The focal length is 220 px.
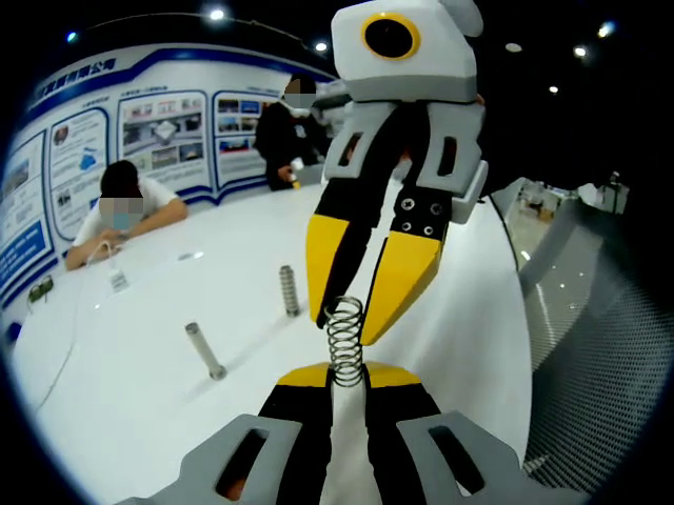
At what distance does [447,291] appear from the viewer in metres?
0.27

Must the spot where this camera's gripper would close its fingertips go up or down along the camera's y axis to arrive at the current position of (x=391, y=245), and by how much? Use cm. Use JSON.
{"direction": "up", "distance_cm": 6.3}

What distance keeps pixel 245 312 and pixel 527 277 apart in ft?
1.39

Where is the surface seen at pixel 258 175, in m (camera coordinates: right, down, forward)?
(-0.972, -0.973, 2.363)

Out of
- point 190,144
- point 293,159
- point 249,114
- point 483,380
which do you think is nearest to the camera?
point 483,380

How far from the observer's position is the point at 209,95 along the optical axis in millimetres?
1486

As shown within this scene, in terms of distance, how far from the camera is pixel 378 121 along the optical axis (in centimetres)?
10.5

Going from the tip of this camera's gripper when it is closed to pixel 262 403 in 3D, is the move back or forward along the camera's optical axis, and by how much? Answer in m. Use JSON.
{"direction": "forward", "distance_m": 0.023}

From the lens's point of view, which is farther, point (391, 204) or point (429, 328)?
point (391, 204)

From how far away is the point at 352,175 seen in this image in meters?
0.10

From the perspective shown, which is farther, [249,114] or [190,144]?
[249,114]

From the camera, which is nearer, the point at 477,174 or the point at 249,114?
the point at 477,174

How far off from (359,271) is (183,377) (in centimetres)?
26.5

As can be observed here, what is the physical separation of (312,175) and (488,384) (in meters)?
1.50

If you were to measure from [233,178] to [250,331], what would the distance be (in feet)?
7.74

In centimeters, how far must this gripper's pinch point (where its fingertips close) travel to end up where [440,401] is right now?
9.0

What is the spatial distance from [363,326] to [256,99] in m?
2.83

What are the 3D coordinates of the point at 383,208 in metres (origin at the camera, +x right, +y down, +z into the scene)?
(0.137, -0.161, 0.707)

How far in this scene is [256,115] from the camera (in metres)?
2.05

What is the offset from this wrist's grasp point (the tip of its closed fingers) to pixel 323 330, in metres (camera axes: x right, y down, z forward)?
(-0.021, 0.015, 0.101)

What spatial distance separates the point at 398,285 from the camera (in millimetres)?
77

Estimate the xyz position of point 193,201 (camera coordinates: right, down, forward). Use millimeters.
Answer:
(-1447, -554, 1783)

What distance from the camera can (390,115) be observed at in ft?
0.34

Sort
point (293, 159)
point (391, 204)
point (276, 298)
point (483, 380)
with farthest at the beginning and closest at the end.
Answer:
point (293, 159)
point (391, 204)
point (276, 298)
point (483, 380)

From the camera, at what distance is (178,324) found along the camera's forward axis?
0.21 metres

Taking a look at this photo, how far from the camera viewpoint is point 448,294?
26.1cm

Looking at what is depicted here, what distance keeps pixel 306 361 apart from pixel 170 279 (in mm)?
315
